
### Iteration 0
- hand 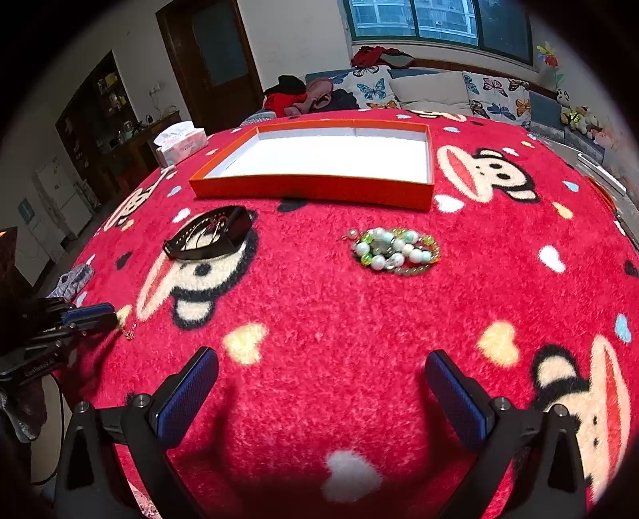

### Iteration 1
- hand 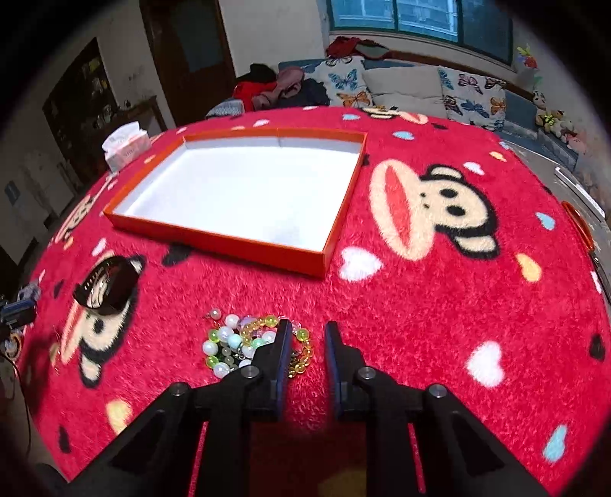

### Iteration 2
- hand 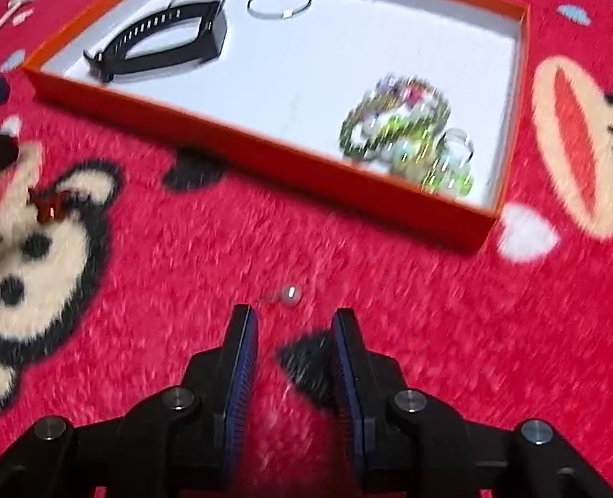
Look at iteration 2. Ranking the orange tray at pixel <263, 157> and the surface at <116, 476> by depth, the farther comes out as the orange tray at pixel <263, 157>.
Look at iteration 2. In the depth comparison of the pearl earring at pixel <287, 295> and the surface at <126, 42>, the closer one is the pearl earring at pixel <287, 295>.
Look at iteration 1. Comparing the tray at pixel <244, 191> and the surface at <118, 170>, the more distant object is the surface at <118, 170>.
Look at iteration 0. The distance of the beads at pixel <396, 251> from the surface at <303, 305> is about 0.075 m.
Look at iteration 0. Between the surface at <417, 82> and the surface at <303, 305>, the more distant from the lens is the surface at <417, 82>.
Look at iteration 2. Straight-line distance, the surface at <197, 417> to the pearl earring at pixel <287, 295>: 0.089 m.
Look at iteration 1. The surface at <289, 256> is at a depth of 0.151 m.
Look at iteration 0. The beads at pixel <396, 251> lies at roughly 0.168 m from the camera.
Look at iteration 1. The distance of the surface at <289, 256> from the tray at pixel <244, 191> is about 0.121 m.
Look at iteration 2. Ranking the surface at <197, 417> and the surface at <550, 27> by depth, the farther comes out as the surface at <550, 27>.
